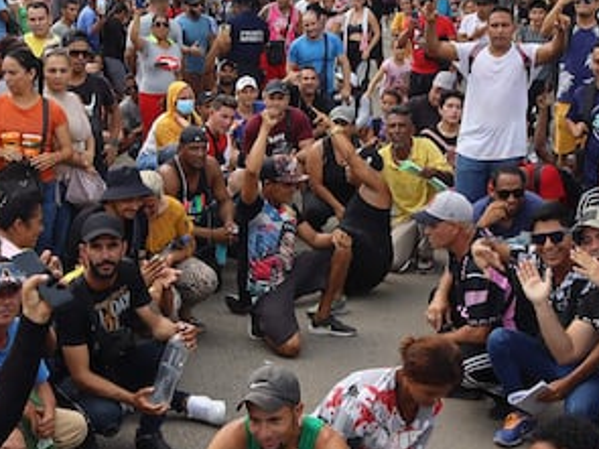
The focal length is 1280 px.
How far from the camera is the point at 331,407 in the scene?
17.6 ft

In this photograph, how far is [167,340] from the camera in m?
6.99

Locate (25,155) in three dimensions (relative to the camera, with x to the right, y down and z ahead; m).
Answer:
(-1.80, -0.45, 8.44)

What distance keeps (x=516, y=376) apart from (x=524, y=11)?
13609mm

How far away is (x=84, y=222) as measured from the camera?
714 cm

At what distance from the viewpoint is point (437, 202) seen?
7556 millimetres

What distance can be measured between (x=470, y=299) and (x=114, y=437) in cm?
219

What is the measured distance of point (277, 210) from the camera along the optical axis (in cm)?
922

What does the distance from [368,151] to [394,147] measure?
355 millimetres

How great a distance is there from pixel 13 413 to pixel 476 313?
3.75 metres

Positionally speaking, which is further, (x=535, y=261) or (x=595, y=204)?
(x=595, y=204)

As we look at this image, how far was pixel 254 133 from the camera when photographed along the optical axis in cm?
991

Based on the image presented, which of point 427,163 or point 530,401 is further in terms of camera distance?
point 427,163

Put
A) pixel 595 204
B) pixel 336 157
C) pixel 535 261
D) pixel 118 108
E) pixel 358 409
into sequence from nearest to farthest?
1. pixel 358 409
2. pixel 535 261
3. pixel 595 204
4. pixel 336 157
5. pixel 118 108

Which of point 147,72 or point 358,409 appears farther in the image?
point 147,72

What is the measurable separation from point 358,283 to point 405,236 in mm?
746

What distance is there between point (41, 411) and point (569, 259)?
9.66 ft

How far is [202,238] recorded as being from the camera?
9.52 metres

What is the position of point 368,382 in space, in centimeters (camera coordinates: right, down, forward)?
(29, 66, 535)

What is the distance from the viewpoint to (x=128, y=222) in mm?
8056

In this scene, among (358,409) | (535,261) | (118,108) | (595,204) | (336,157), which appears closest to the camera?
(358,409)

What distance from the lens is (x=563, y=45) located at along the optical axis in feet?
36.4

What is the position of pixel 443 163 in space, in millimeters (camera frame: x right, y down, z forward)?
(1104, -466, 9840)
